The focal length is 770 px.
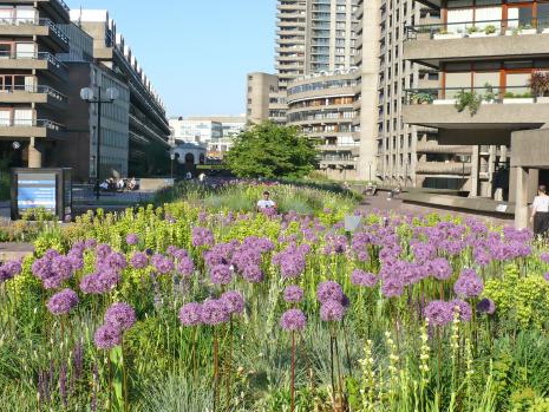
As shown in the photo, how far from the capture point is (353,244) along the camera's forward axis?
29.5ft

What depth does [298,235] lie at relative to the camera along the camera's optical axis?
40.1ft

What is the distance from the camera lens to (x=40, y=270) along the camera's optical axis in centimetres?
646

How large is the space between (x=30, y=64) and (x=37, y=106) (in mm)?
4415

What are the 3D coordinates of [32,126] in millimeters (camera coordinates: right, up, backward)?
(-23829, 7790, -76239)

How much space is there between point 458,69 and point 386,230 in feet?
96.1

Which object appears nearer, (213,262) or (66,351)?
(66,351)

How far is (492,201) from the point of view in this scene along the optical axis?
33.4 meters

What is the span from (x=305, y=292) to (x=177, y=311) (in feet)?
5.87

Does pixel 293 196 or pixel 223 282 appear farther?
pixel 293 196

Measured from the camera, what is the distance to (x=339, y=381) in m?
5.57

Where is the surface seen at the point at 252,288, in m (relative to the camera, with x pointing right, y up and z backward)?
(-0.23, -0.85, -7.94)

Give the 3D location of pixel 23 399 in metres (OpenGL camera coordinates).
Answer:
(-1.76, -1.36, -5.45)

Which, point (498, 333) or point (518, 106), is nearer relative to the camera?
point (498, 333)

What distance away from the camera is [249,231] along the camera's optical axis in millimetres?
11069

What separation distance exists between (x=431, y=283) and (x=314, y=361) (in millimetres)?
2597

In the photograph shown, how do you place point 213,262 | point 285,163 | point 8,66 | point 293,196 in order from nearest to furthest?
point 213,262 → point 293,196 → point 285,163 → point 8,66

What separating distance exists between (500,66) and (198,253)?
2927 centimetres

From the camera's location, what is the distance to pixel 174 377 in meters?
5.54

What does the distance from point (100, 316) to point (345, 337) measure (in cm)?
231

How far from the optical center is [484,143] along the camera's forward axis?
4114 centimetres

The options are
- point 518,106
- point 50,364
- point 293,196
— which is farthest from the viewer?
point 518,106

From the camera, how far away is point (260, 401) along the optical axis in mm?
5560
